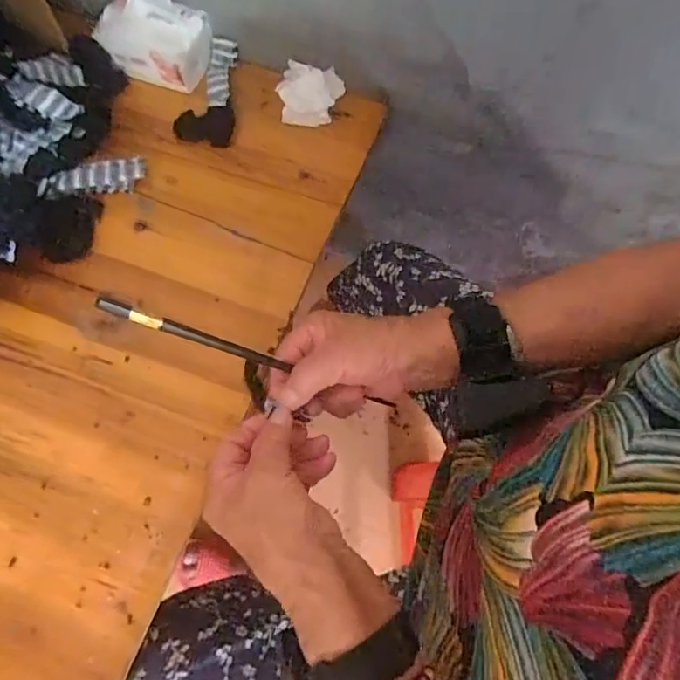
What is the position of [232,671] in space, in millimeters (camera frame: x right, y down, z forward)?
(-90, 276, 464)

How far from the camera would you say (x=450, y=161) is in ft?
2.438

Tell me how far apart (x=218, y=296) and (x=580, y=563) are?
1.464 feet

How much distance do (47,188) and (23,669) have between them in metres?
0.479

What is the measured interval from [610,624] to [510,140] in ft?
1.964

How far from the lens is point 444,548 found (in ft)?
1.295

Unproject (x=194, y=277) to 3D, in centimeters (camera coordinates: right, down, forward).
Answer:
(-16.7, -7.3, 59.5)

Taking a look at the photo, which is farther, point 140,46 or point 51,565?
point 140,46

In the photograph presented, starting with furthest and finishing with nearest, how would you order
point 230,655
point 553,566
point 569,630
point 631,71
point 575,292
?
point 631,71
point 230,655
point 575,292
point 553,566
point 569,630

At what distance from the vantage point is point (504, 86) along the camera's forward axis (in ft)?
1.962

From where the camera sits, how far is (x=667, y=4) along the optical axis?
1.530ft

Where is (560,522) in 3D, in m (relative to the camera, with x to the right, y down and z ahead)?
(0.108, 0.088, 0.264)

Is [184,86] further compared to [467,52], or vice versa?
[184,86]

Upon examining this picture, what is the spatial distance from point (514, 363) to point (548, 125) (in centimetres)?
40.4

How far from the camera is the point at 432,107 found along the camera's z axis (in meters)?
0.657

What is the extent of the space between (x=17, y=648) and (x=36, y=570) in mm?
58

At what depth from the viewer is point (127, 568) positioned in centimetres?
49.7

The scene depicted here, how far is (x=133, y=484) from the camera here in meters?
0.521

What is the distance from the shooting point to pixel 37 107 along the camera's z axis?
0.575 m

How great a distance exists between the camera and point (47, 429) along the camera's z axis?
53.6 centimetres

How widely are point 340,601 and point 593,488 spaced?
145 mm

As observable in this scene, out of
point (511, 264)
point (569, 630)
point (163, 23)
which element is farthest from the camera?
point (511, 264)

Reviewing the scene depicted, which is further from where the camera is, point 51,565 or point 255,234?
point 255,234
